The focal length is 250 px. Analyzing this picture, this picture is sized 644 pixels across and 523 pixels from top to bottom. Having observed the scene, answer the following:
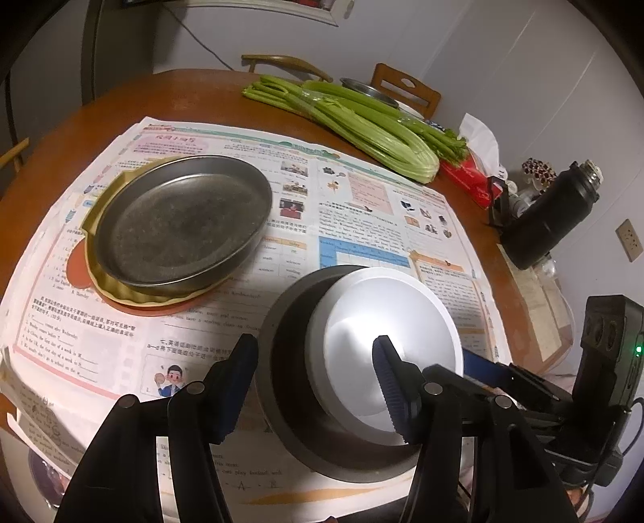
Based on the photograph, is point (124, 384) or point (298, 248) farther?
point (298, 248)

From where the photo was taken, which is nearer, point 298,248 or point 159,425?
point 159,425

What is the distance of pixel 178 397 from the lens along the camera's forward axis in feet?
0.219

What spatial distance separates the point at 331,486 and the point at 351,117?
18.46 inches

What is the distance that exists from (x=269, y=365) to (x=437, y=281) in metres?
0.221

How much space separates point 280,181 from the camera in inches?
10.32

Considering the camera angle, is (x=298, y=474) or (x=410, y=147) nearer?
(x=298, y=474)

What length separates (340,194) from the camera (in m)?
0.283

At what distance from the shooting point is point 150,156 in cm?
22.3

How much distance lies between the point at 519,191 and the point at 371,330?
878mm

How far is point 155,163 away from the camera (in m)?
0.172

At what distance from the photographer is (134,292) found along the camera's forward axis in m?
0.116

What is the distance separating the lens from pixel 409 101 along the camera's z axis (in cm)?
102.2

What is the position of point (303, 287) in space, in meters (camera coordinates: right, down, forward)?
(-0.009, 0.008, 0.152)

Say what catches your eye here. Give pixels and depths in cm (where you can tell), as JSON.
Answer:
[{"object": "dull grey metal pan", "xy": [181, 225], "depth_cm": 16.4}, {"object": "worktop", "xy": [193, 86], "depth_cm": 36.7}, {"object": "white newspaper", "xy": [362, 209], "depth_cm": 28.2}, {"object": "dark grey bowl", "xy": [281, 362], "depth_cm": 12.5}, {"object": "mustard-yellow fluted dish", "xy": [120, 291], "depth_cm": 11.2}, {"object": "orange-red plate", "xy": [81, 265]}]

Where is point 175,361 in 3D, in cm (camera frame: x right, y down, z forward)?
(-9.4, 5.7, 13.7)

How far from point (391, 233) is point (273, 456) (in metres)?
0.252

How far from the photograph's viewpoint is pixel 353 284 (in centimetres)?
13.7
